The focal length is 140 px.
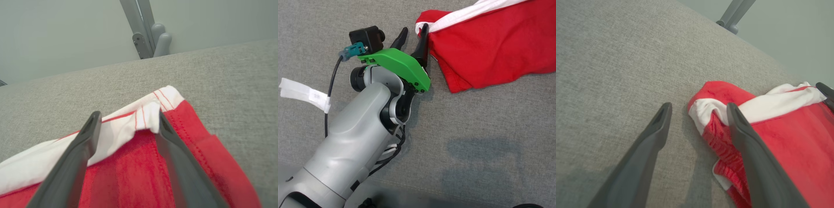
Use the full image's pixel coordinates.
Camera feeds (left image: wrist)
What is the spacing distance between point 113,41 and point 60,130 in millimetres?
390

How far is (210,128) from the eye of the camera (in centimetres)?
12.6

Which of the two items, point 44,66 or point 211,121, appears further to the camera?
point 44,66

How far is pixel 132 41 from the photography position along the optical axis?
0.471m

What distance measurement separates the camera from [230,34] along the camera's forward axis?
16.42 inches

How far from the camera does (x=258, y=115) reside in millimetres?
121

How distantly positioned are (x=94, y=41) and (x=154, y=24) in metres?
0.207

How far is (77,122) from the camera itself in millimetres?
172

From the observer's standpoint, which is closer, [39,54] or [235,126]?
[235,126]

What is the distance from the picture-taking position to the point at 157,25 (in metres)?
0.425

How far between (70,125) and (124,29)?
14.61 inches

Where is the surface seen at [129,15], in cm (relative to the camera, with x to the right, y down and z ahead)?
(-2.7, -25.1, 40.2)

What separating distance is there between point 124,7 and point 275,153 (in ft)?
1.407

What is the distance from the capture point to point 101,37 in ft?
1.516

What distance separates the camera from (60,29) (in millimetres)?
446

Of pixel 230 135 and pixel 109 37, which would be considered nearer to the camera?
pixel 230 135

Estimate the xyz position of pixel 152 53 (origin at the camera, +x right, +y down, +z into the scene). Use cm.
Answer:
(4.8, -17.5, 50.9)

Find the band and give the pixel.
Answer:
[144,115]

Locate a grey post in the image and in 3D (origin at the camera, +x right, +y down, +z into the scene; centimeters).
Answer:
(150, 34), at (3.6, -21.6, 45.2)
